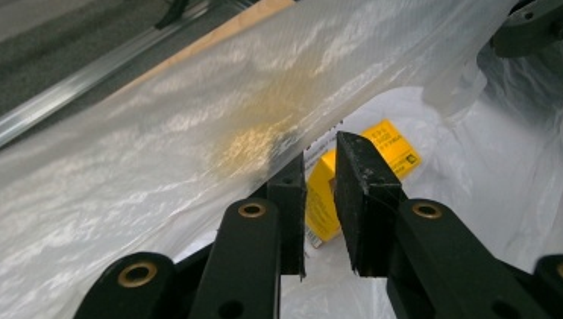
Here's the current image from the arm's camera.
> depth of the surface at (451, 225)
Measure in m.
0.068 metres
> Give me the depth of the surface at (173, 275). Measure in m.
0.061 metres
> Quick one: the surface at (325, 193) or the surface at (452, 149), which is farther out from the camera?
the surface at (452, 149)
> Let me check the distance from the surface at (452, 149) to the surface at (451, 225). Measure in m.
0.337 metres
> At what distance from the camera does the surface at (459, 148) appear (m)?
0.369 metres
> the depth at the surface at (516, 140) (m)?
0.386 metres
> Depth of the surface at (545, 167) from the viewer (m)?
0.372 metres
